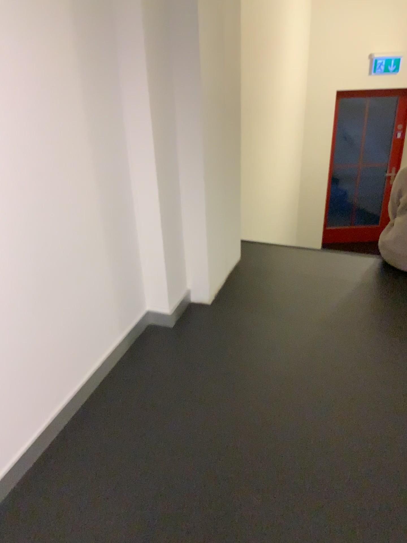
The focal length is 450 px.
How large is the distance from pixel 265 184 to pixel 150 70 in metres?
2.77

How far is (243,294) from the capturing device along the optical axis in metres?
2.56

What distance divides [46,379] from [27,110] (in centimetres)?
91

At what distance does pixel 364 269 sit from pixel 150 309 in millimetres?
1366

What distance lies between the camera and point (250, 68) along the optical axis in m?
3.49

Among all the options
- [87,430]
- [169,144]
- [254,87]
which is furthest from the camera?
[254,87]

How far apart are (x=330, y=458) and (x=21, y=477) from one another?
41.6 inches

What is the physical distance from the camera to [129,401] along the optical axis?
1.85m

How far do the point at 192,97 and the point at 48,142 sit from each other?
80 cm

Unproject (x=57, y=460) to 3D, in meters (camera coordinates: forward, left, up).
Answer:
(1.61, 0.51, -0.69)

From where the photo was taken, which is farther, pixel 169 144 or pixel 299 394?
pixel 169 144

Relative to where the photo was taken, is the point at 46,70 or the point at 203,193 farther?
the point at 203,193

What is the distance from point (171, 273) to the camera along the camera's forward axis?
7.55ft

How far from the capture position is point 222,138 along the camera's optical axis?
7.75 feet

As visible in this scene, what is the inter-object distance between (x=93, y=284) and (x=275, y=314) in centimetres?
101

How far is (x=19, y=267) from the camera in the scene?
142 centimetres

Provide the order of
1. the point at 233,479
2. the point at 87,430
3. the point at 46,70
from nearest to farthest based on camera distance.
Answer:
1. the point at 46,70
2. the point at 233,479
3. the point at 87,430

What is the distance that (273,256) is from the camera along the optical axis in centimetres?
299

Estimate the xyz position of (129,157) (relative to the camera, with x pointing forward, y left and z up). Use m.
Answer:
(1.85, 0.30, 0.44)

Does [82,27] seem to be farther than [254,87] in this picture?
No

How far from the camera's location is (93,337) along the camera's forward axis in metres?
1.89

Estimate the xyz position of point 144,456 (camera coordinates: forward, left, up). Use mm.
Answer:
(1611, 207, -674)

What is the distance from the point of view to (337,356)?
2.06 metres
